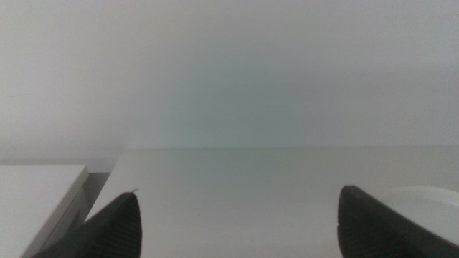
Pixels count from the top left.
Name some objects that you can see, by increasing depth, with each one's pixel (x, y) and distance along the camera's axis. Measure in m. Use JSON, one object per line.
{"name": "white plate", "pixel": [435, 209], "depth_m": 0.532}
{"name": "white cabinet", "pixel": [39, 204], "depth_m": 0.542}
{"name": "white cabinet", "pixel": [196, 203], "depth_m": 0.546}

